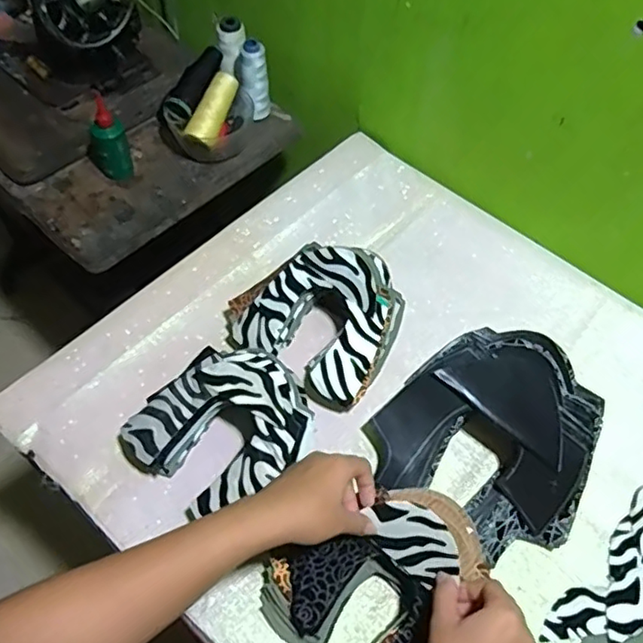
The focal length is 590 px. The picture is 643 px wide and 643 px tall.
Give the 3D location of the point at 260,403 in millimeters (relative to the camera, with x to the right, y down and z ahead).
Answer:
(-58, 78, 561)

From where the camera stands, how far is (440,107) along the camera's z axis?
77.0cm

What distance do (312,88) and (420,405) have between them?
545 mm

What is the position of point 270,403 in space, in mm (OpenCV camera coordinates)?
(-48, 78, 558)

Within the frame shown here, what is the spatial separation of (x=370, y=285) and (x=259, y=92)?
39.7cm

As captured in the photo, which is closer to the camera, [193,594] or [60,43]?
[193,594]

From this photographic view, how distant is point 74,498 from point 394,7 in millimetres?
656

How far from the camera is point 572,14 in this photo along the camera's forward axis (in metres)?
0.566

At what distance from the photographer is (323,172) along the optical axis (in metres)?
0.823

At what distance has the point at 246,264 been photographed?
74.2cm

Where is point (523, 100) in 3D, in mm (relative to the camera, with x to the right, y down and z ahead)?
(228, -249, 668)

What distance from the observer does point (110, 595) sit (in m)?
0.371

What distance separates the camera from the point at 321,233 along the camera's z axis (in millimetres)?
775

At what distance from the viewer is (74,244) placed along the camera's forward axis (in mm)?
754

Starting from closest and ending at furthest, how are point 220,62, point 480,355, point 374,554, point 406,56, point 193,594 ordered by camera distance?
1. point 193,594
2. point 374,554
3. point 480,355
4. point 406,56
5. point 220,62

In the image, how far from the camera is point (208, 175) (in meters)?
0.843

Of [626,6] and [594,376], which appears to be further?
[594,376]

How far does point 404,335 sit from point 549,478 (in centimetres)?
22.0

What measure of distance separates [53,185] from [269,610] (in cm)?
60.9

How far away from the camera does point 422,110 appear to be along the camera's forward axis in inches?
31.21

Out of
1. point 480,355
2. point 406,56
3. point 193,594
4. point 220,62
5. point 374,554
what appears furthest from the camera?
point 220,62

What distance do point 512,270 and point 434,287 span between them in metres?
0.111
